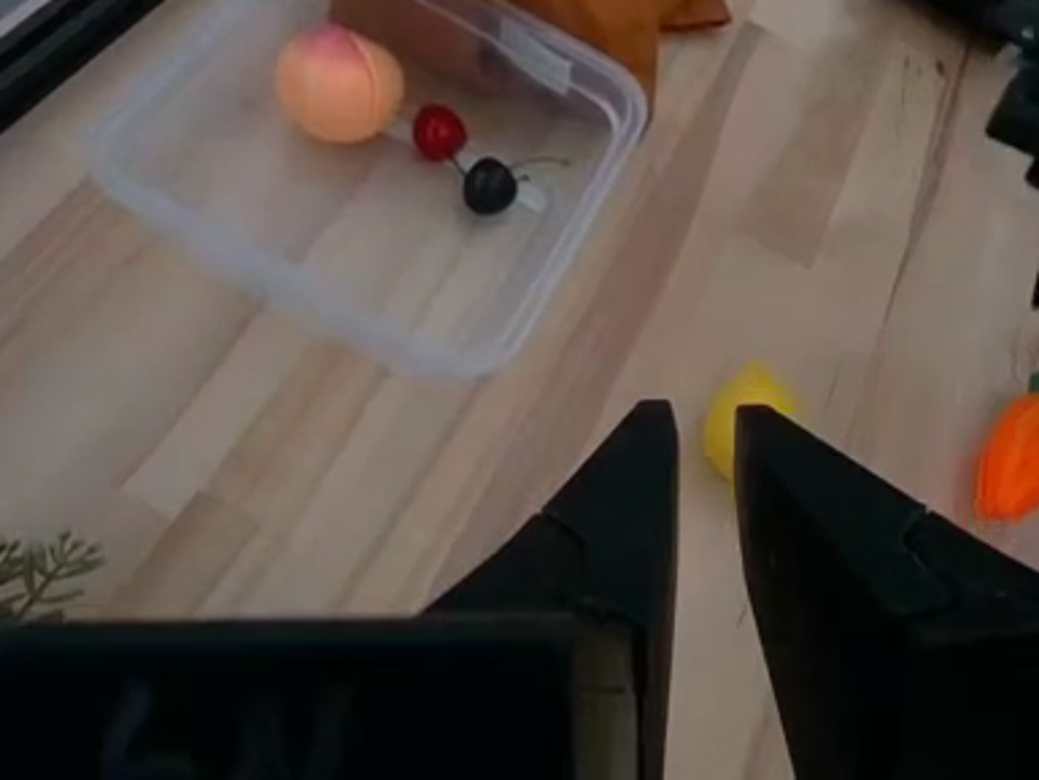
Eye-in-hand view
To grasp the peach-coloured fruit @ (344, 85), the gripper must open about 2.1 inches.
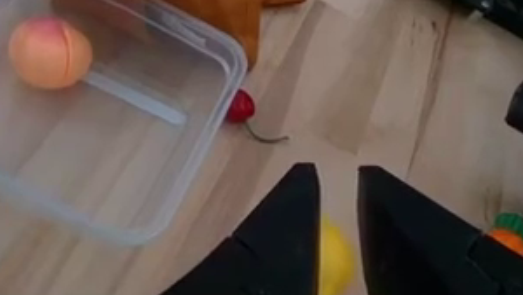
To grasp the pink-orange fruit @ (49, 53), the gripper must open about 2.1 inches.
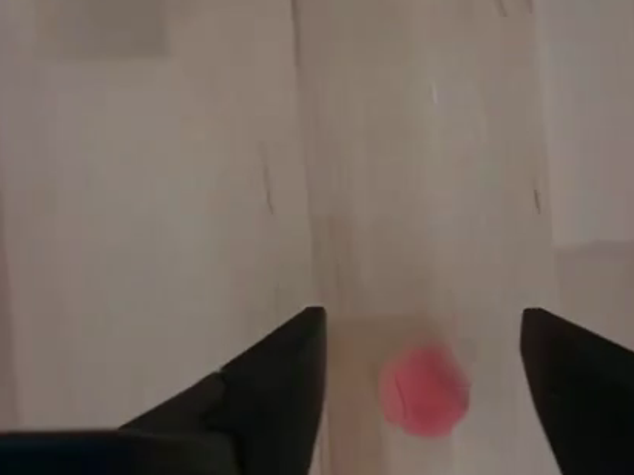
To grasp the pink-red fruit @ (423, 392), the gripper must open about 1.3 inches.
